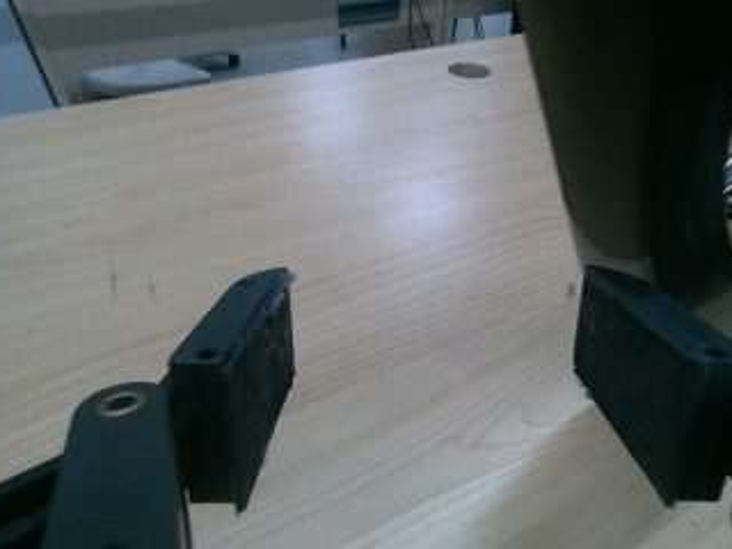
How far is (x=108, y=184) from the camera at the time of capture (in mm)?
384

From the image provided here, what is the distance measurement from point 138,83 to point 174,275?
5.742 ft

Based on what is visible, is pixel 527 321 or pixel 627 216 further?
pixel 527 321

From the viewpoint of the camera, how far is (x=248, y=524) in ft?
0.655

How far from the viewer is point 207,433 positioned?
7.2cm

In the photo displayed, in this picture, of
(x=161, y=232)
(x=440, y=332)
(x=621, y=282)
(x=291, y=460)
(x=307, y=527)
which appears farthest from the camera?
(x=161, y=232)

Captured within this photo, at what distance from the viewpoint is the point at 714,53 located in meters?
0.078

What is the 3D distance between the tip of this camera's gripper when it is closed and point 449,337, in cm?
16.4

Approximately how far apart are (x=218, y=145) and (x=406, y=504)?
33.8 cm

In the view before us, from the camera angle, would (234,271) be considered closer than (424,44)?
Yes

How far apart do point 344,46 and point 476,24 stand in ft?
2.594

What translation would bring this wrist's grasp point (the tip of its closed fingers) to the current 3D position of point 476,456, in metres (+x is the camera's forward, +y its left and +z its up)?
(0.107, -0.036, -0.074)

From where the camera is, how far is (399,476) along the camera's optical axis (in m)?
0.214

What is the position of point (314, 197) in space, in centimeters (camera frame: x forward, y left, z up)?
(37.1, 3.8, 5.7)

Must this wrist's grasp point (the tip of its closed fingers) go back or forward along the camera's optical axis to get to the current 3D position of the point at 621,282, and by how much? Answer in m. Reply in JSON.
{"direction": "back", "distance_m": 0.023}

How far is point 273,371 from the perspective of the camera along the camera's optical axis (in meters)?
0.090

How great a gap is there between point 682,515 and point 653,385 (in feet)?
0.564

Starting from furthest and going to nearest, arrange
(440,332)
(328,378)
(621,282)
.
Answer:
(440,332), (328,378), (621,282)

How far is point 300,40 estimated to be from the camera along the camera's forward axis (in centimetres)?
153.4

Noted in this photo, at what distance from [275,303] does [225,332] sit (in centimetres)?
1.5

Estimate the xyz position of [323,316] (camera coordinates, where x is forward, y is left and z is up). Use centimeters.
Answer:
(28.3, 2.4, -2.4)

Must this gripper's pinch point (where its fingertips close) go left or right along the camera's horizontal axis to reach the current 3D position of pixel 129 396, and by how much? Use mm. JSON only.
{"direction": "left", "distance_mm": 47}

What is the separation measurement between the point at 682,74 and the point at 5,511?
11.6 centimetres

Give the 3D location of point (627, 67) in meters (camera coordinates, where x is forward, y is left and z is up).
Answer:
(0.081, -0.044, 0.034)

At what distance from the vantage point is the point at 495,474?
213 mm

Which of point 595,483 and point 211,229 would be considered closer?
point 595,483

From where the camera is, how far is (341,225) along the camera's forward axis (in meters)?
0.346
